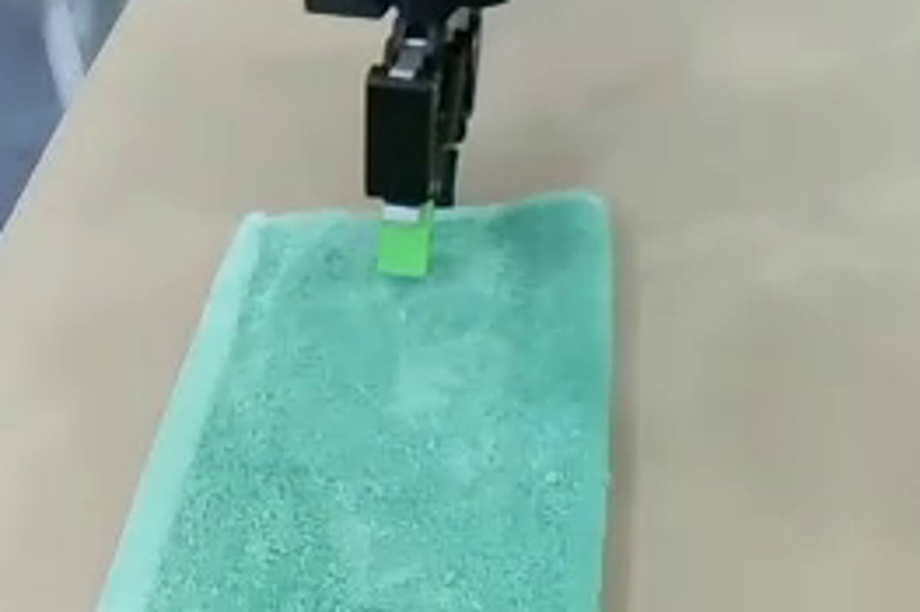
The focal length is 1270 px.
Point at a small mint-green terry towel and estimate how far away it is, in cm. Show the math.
Position in the image: (358, 568)
Opposite edges: (129, 526), (600, 559)
Span in pixels = sqrt((600 - 129)**2 + (559 - 526)**2) = 472 px
Physical span ~ 18.4 cm
Distance from the camera = focal length * physical span / span in pixels = 1270 * 18.4 / 472 = 49.5 cm
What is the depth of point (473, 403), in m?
0.526
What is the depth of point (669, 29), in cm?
74.4
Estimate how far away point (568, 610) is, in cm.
45.3
